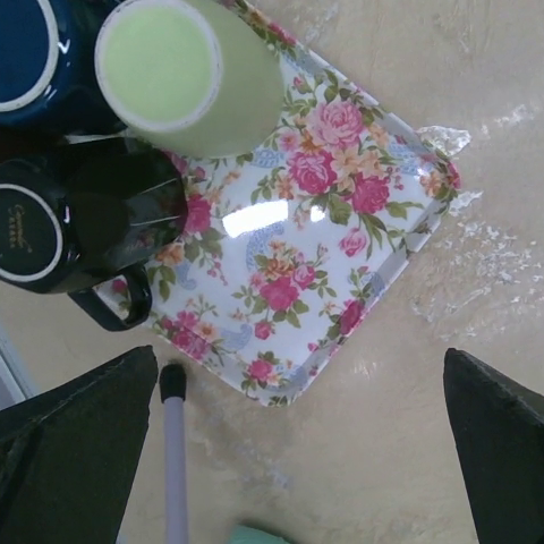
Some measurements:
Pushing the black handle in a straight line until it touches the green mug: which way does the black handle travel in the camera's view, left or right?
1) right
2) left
1
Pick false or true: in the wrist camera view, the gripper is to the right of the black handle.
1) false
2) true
2
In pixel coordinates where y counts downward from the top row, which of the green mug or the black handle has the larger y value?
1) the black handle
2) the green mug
1
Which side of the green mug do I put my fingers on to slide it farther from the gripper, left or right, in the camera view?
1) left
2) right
2
